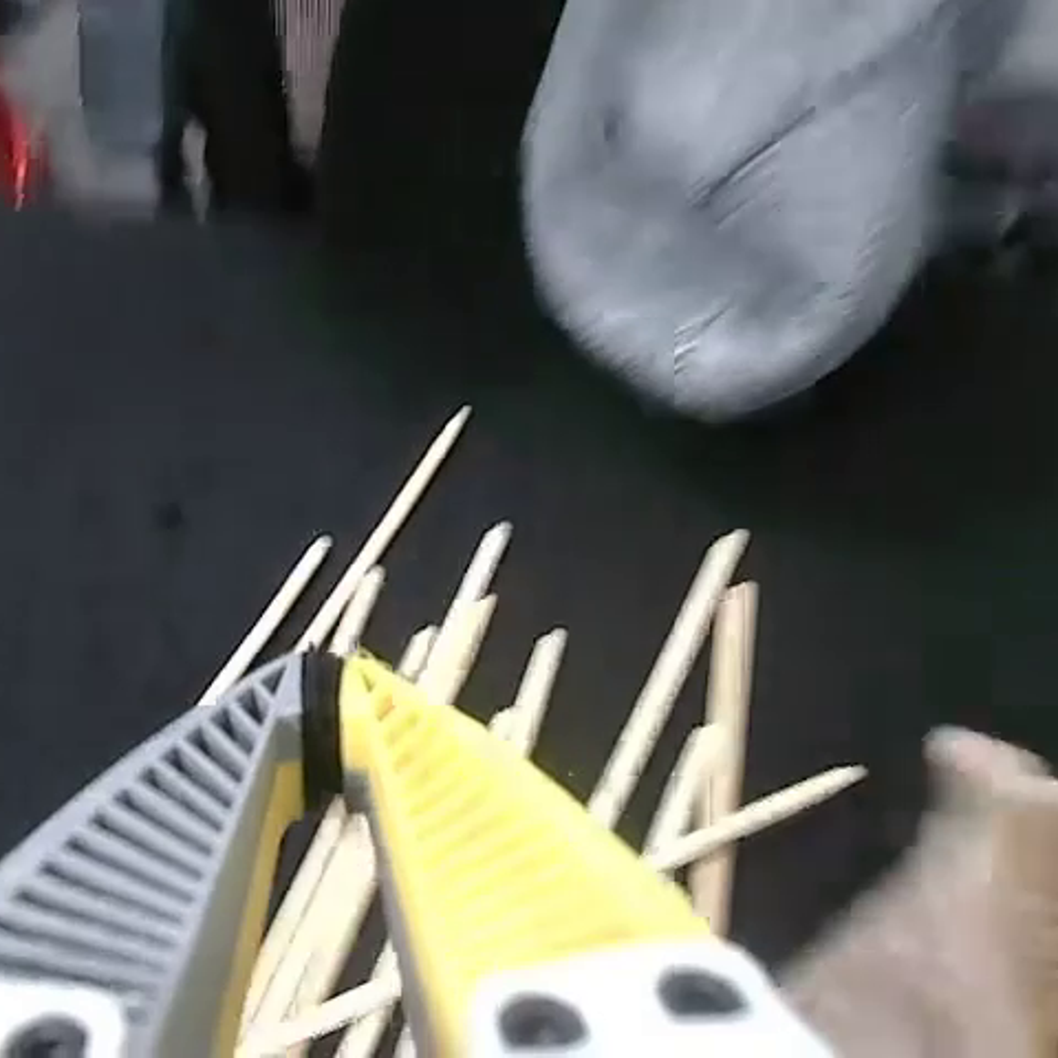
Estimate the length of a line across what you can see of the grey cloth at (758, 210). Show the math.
Actual span ~ 14.2 cm
Opposite edges: (525, 210), (937, 210)
Span in the image = 937 - 525 = 412 px
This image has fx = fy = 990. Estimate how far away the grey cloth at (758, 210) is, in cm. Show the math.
Depth = focal length * actual span / span in the image = 990 * 14.2 / 412 = 34.1 cm
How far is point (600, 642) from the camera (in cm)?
32.4
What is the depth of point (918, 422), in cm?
36.7
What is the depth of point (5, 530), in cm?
37.0
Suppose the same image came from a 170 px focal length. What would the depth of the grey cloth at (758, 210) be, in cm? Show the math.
Depth = focal length * actual span / span in the image = 170 * 14.2 / 412 = 5.9 cm
